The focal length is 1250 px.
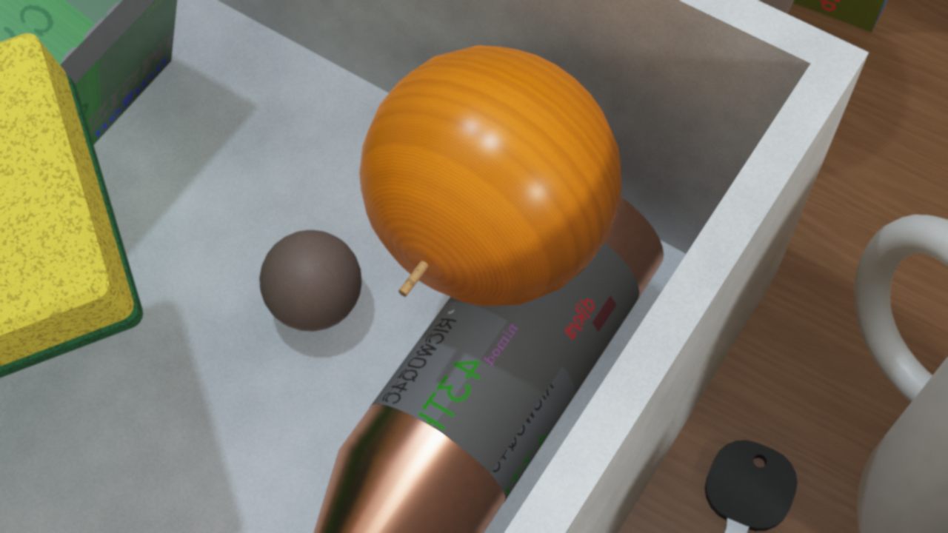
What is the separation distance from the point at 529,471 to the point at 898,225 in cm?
13.0

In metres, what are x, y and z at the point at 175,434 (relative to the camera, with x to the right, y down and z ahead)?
(-0.092, 0.052, 0.386)

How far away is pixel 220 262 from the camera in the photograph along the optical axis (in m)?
0.412

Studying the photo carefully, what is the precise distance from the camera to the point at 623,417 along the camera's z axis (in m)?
0.261

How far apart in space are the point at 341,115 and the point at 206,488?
0.138 meters

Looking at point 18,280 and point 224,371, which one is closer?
point 18,280

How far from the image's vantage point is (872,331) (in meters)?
0.360

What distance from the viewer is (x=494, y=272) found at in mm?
310

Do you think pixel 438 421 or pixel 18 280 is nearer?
pixel 18 280

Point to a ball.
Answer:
[310,280]

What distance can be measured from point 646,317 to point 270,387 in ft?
0.525

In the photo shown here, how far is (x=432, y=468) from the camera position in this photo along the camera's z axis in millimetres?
331

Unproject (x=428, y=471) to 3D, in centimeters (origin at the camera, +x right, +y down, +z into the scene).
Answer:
(-1.2, 5.4, 33.0)

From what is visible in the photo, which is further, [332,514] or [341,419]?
[341,419]

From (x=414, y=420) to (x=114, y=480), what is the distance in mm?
105

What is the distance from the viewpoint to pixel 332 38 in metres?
0.433

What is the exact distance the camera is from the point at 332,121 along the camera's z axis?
0.436 meters

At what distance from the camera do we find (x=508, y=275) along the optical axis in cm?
31.1
